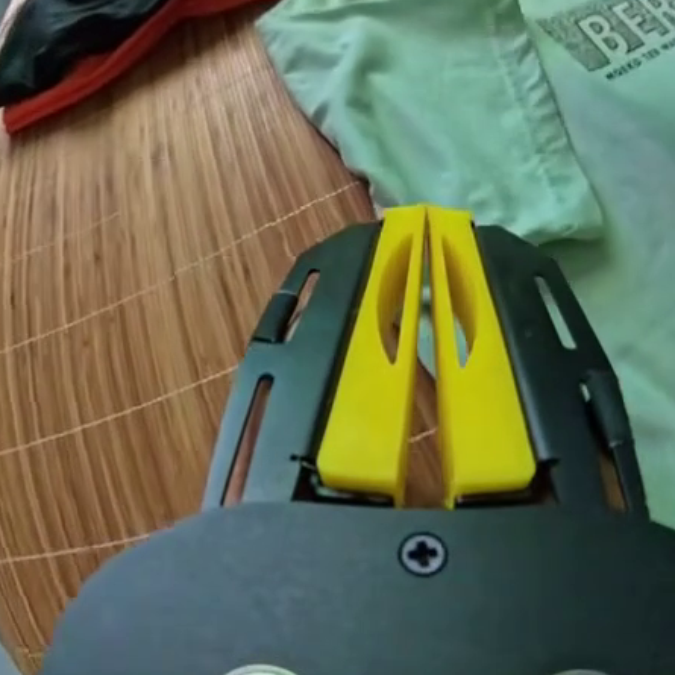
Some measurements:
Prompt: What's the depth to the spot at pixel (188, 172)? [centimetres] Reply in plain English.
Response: Measured from the camera, the spot at pixel (188, 172) is 25.1 cm away.

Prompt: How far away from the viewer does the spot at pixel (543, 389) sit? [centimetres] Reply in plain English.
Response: The scene depth at the spot at pixel (543, 389) is 7.3 cm.

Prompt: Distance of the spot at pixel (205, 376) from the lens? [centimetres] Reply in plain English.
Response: In this image, the depth of the spot at pixel (205, 376) is roughly 22.0 cm.

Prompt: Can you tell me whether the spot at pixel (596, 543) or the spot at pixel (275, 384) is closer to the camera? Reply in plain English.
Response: Between the spot at pixel (596, 543) and the spot at pixel (275, 384), the one more in the foreground is the spot at pixel (596, 543).

